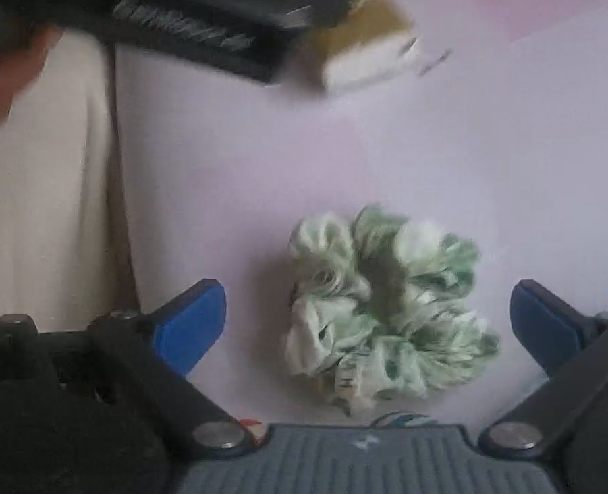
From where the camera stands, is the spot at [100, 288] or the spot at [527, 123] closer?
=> The spot at [527, 123]
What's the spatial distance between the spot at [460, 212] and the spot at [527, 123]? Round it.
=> Approx. 3 inches
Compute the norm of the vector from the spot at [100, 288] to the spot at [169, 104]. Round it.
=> Approx. 5 inches
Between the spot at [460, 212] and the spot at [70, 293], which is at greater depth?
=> The spot at [70, 293]
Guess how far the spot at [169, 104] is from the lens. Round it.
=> Approx. 12 inches
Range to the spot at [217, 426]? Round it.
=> Approx. 3 inches
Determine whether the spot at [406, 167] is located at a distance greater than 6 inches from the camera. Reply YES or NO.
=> YES
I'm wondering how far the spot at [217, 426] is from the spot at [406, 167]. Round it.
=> Approx. 8 inches
